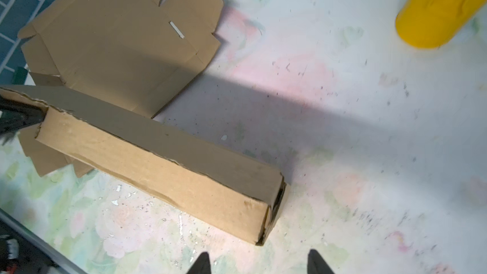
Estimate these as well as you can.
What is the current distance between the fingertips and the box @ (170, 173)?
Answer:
0.109 meters
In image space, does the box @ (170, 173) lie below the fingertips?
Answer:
no
